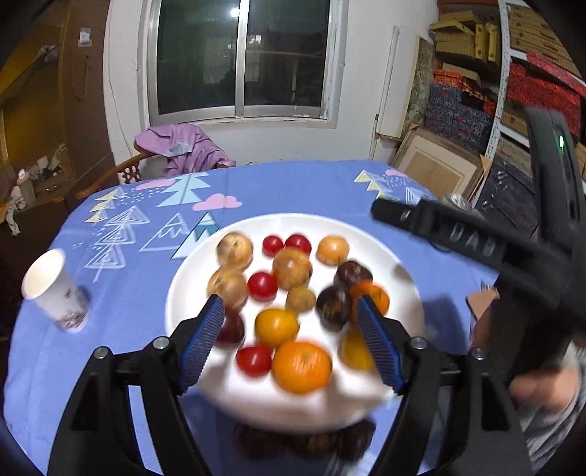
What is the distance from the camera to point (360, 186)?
47.4 cm

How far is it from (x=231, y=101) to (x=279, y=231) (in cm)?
122.8

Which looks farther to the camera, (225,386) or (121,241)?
(121,241)

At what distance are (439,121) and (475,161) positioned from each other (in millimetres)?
483

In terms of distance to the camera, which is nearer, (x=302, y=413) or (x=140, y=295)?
(x=302, y=413)

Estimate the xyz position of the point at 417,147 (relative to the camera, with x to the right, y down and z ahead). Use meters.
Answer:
(0.822, -0.602, 1.188)

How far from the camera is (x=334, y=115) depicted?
123.4cm

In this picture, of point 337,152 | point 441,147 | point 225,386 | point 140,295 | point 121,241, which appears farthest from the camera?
point 337,152

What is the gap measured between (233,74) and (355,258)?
131.5 cm

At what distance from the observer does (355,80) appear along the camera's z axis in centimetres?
107.0

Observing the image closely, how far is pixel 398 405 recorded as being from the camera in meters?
0.150

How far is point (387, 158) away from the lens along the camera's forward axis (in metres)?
1.440

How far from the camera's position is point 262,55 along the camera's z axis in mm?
982

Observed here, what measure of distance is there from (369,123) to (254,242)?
1.383 metres

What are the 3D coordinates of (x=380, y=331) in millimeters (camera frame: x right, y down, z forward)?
(39, 38, 85)

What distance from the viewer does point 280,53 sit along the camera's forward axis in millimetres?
998

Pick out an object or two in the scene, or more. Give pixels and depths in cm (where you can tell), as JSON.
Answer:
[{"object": "small tan fruit", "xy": [300, 299], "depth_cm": 21.1}, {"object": "white plate", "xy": [198, 263], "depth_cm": 23.6}, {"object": "paper cup", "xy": [55, 290]}]

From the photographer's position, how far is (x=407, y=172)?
1266 mm
